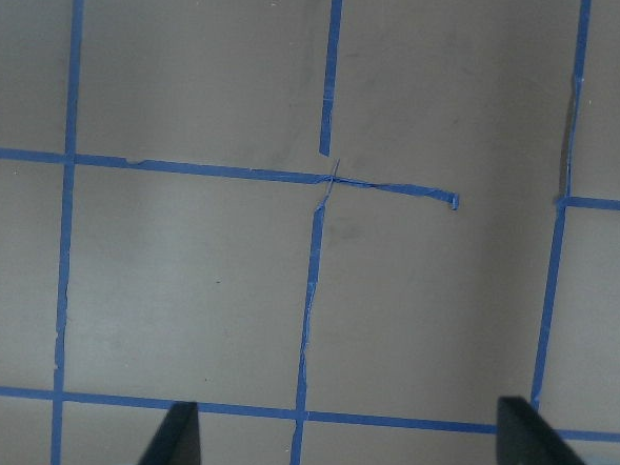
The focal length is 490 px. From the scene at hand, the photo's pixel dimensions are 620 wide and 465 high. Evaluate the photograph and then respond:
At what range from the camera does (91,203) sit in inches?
18.69

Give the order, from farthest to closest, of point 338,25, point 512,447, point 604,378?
point 604,378 > point 338,25 > point 512,447

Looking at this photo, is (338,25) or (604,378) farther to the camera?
(604,378)

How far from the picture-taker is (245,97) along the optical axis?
46.9 centimetres

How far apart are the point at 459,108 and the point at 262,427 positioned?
1.221 feet

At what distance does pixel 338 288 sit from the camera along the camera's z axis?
19.09 inches

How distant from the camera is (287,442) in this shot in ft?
1.629

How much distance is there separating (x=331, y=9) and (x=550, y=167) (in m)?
0.261

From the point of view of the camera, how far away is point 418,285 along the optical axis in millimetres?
486

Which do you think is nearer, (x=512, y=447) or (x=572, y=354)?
(x=512, y=447)

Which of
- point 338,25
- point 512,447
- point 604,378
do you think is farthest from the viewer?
point 604,378

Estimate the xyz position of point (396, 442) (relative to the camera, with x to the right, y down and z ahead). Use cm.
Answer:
(8.8, 21.5, 49.9)

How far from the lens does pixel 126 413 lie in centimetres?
49.1

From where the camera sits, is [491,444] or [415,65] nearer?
[415,65]

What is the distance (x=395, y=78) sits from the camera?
1.541 feet

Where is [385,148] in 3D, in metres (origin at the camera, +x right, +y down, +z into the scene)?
(0.073, -0.081, 0.475)

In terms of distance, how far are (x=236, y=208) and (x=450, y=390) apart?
0.283 meters

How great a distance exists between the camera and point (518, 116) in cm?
47.4

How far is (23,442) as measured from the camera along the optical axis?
49.2 centimetres

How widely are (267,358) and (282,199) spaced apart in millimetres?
160

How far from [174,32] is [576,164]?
0.409 m

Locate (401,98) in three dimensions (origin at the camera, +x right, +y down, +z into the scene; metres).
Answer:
(0.088, -0.129, 0.471)

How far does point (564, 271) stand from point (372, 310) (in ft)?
0.642
